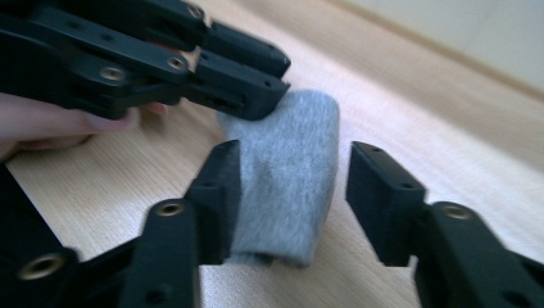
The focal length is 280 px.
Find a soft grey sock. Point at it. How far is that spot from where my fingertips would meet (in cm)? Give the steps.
Where the fingertips would meet: pixel (293, 170), depth ≈ 11.2 cm
Soft grey sock: pixel (288, 141), depth ≈ 10.0 cm
Ahead = object depth - fingertip depth = 10.0 - 11.2 = -1.2 cm
Right of the fingertips ≈ -0.3 cm
Down from the fingertips ≈ -1.1 cm
Distance = √(ahead² + right² + down²) = √((-1.2)² + (-0.3)² + (-1.1)²) = 1.7 cm
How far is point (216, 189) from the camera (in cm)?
6.9
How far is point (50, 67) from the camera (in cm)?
8.3
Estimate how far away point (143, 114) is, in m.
0.173
